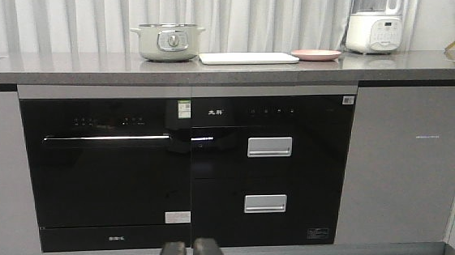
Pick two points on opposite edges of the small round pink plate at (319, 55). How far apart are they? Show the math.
Real span ≈ 17.6 cm
Edge pixels: (293, 55), (339, 55)
Span in the image = 339 - 293 = 46 px
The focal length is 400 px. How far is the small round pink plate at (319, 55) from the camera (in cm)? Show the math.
Depth = focal length * real span / span in the image = 400 * 17.6 / 46 = 153.0 cm
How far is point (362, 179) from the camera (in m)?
1.558
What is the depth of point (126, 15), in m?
1.892
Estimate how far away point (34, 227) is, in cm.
155.9
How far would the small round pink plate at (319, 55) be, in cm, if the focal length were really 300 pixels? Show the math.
Depth = focal length * real span / span in the image = 300 * 17.6 / 46 = 114.8 cm
